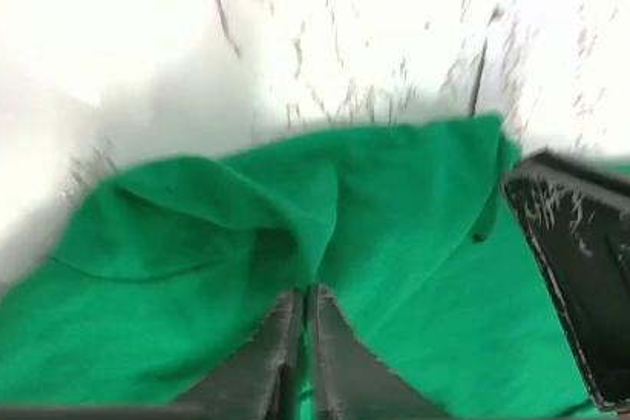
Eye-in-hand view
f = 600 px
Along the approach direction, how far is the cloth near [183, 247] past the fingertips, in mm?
29 mm

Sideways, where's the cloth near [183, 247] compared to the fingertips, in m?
0.036 m left

